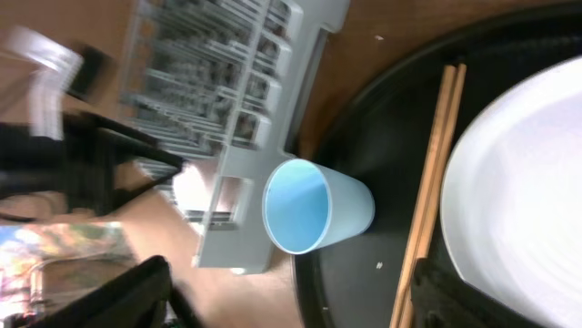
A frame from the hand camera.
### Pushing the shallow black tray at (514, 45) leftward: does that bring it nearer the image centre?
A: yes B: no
A: yes

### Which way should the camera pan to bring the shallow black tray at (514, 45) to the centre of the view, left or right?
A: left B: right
B: right

